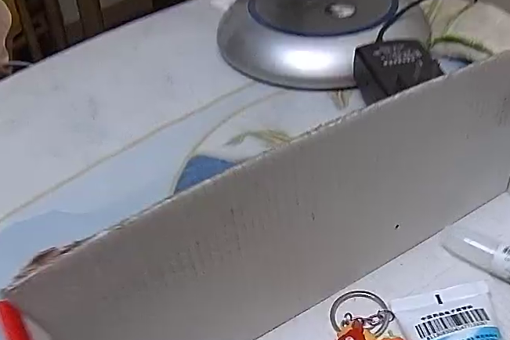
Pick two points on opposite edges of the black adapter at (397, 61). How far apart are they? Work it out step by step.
Real size ≈ 5.8 cm
Opposite edges: (354, 80), (429, 49)
Apparent size = √((429 − 354)² + (80 − 49)²) = 81 px
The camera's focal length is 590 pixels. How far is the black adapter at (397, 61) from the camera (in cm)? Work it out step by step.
Distance = focal length × real size / apparent size = 590 × 5.8 / 81 = 42.2 cm
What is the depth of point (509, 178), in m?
0.35
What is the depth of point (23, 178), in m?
0.38
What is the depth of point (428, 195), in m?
0.30
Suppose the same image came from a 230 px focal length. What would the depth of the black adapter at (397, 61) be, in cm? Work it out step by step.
Distance = focal length × real size / apparent size = 230 × 5.8 / 81 = 16.5 cm
